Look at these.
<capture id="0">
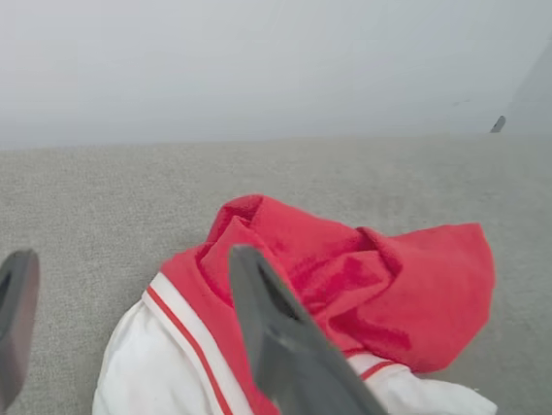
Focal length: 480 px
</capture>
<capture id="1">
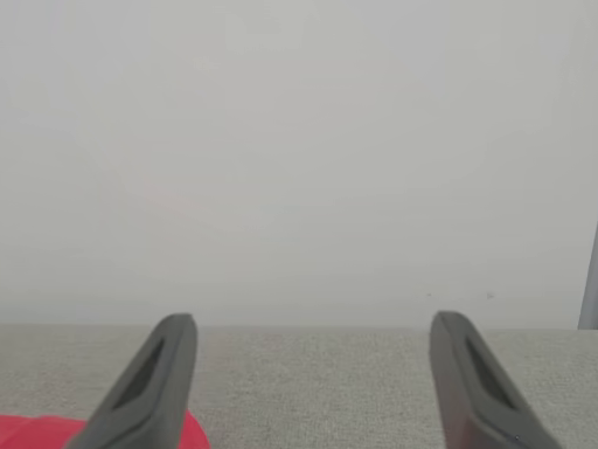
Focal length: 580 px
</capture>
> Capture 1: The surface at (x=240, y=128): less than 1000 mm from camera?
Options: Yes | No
Yes
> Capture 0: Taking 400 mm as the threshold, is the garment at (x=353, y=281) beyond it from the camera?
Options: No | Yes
No
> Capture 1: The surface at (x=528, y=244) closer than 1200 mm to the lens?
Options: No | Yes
Yes
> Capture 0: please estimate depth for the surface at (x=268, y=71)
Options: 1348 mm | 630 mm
630 mm
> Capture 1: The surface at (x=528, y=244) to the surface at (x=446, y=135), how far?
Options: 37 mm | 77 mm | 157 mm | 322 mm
157 mm
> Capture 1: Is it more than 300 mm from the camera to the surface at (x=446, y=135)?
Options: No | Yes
Yes
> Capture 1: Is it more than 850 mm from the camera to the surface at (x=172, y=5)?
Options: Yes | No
No
